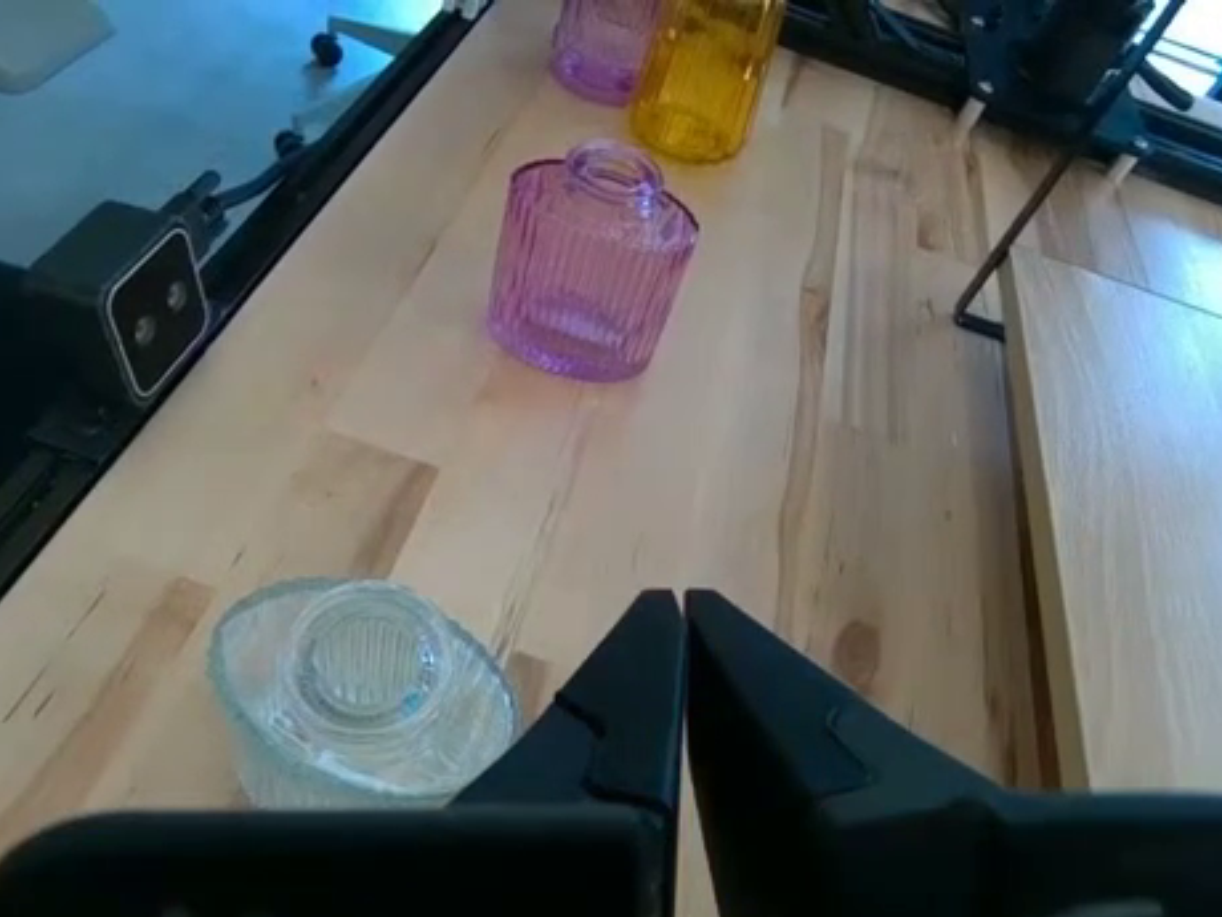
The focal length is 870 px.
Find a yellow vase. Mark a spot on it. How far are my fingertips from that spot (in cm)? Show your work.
Where the fingertips would meet: pixel (686, 627), depth ~ 10.9 cm
Yellow vase: pixel (713, 41), depth ~ 42.6 cm
Ahead = object depth - fingertip depth = 42.6 - 10.9 = 31.7 cm
Right of the fingertips ~ 4.4 cm
Down from the fingertips ~ -23.6 cm
Distance = sqrt(ahead**2 + right**2 + down**2) = sqrt(31.7**2 + 4.4**2 + (-23.6)**2) = 39.8 cm
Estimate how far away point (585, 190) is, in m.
0.295
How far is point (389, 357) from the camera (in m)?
0.329
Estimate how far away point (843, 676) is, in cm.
28.8
